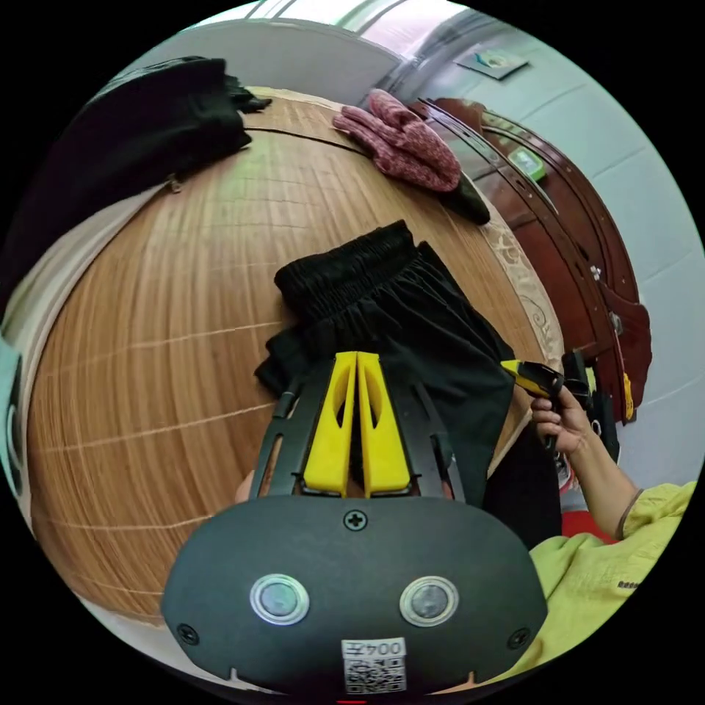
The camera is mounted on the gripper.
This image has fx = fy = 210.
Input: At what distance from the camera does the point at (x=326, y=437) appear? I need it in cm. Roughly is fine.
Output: 7 centimetres.
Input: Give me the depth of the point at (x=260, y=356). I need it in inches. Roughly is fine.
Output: 6 inches.
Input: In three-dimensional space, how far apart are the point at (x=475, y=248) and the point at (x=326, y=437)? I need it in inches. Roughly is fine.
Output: 27 inches.
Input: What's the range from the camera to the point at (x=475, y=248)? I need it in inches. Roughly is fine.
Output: 21 inches.
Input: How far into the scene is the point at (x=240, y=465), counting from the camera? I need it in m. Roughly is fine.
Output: 0.13 metres.
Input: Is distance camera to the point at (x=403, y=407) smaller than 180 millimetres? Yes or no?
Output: Yes.
